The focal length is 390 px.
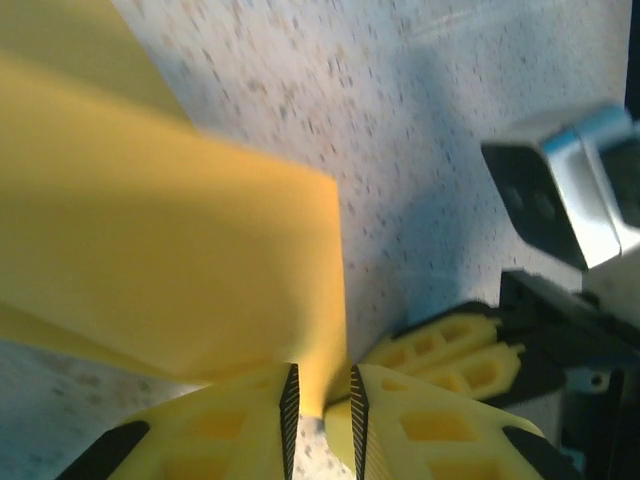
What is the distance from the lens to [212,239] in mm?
99

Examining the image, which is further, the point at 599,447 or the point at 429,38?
the point at 429,38

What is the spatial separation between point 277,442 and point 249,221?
57 mm

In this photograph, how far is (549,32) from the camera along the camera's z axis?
281 millimetres

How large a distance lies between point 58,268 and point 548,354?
4.82 inches

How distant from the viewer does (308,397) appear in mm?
127

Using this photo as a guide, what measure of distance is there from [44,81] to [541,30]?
0.308 m

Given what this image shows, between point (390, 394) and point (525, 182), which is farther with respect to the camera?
point (525, 182)

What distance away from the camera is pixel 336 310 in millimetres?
134

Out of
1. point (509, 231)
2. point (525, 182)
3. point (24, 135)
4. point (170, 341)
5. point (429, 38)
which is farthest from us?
point (509, 231)

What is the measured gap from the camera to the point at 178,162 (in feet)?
0.300

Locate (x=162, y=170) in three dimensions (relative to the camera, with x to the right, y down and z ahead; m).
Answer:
(-0.036, -0.016, 0.089)

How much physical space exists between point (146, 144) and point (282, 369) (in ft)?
0.190

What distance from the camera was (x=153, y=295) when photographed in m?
0.089

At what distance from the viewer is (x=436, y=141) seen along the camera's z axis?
17.6 cm

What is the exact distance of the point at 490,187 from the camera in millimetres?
221

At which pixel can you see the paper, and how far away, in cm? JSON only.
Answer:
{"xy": [151, 251], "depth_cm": 8.9}

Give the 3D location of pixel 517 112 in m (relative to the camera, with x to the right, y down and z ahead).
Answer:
(0.125, -0.080, 0.245)
